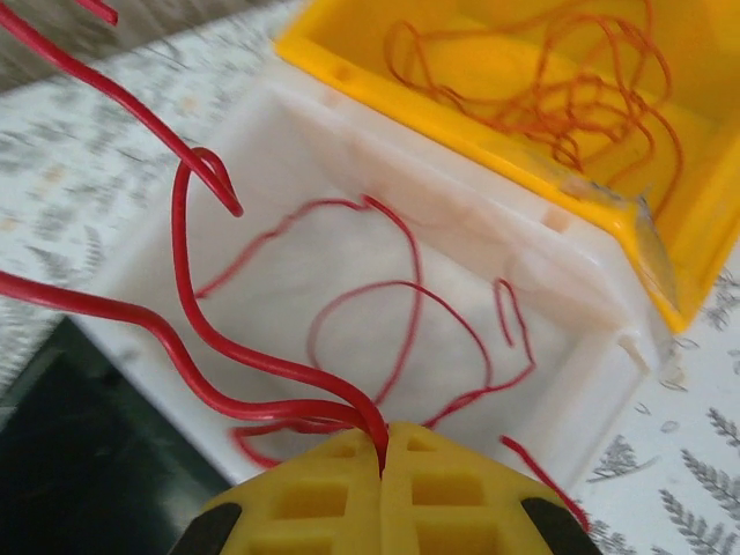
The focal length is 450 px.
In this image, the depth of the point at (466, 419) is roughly 19.7 centimeters.
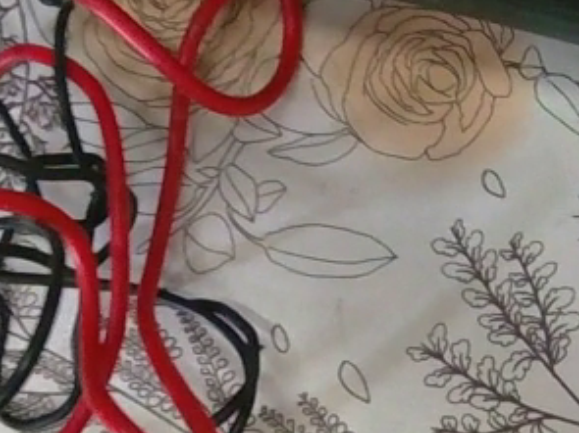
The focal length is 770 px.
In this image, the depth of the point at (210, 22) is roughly 12.2 centimeters.
